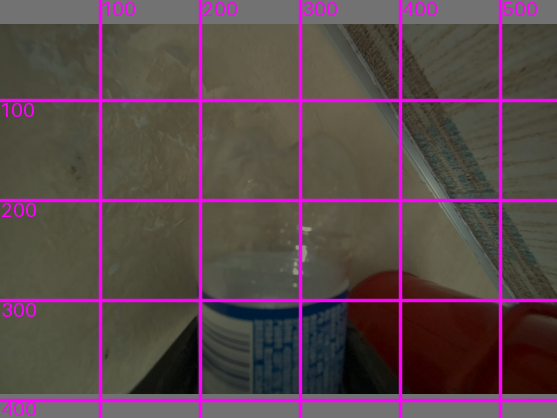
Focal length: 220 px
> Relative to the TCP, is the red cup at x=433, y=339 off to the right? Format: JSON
{"result": true}
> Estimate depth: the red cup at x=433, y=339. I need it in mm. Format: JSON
{"result_mm": 82}
